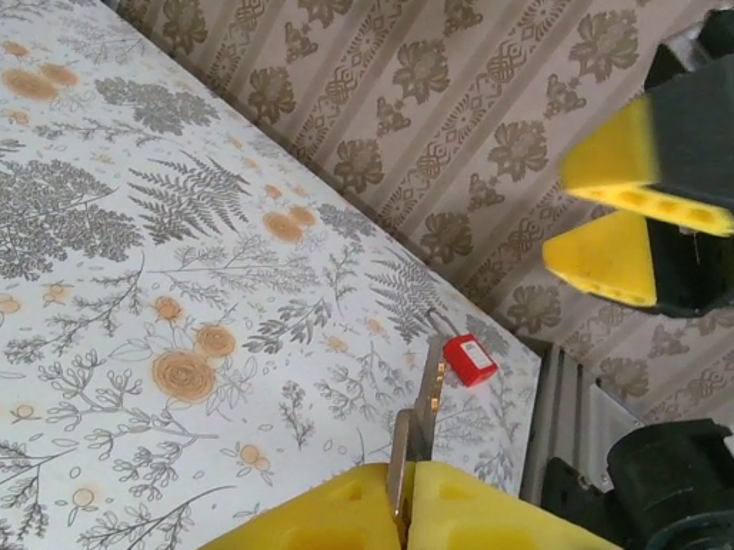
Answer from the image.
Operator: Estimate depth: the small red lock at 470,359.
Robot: approx. 51.5 cm
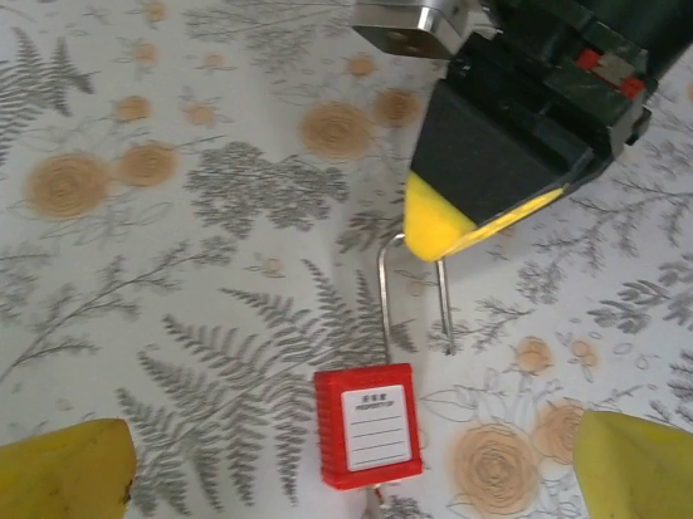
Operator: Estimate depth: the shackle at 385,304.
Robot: approx. 24.3 cm
